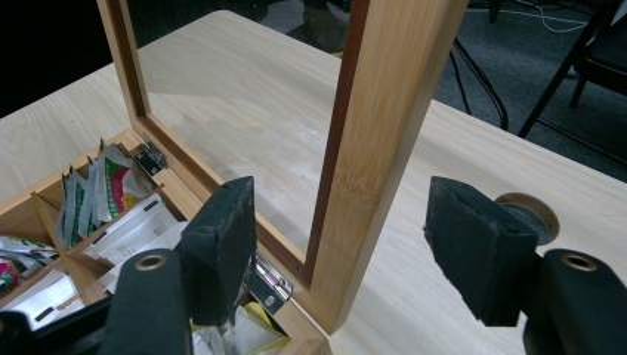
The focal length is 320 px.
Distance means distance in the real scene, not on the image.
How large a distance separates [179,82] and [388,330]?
21.1 centimetres

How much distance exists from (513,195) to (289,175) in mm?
226

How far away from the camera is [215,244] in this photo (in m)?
0.068

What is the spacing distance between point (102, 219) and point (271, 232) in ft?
0.395

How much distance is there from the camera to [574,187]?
0.901 ft

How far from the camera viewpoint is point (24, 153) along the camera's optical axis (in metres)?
0.373

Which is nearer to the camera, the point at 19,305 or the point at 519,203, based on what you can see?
the point at 19,305

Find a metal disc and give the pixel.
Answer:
[527,215]

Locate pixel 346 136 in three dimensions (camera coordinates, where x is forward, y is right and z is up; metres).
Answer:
(0.096, 0.010, 0.012)

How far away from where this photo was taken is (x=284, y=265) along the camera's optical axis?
0.164 meters

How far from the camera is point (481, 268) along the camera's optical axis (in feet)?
0.239

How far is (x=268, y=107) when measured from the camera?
0.141m

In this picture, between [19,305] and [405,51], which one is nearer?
[405,51]

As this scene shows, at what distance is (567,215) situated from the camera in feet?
0.851

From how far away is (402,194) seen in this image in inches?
11.30

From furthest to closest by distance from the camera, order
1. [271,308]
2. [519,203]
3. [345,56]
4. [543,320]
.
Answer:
1. [519,203]
2. [271,308]
3. [345,56]
4. [543,320]

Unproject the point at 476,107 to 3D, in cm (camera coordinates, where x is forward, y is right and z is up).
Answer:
(123.4, 63.3, 26.9)

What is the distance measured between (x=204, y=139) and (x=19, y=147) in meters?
0.341
